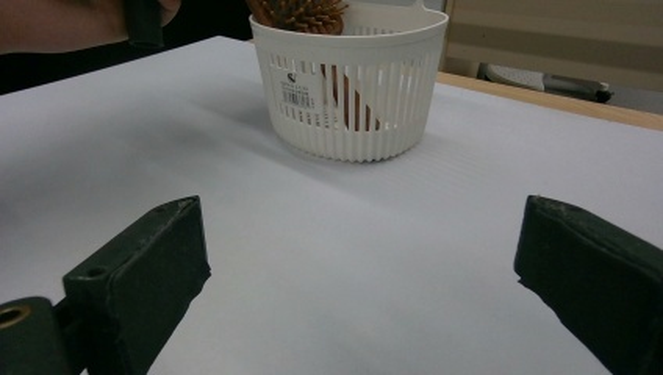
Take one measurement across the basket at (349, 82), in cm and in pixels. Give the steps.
Physical size ≈ 14.1 cm
Opposite edges: (265, 96), (437, 69)
Apparent size = √((437 − 265)² + (96 − 69)²) = 174 px
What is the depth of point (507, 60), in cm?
130.7
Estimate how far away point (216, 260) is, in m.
0.21
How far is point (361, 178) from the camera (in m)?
0.27
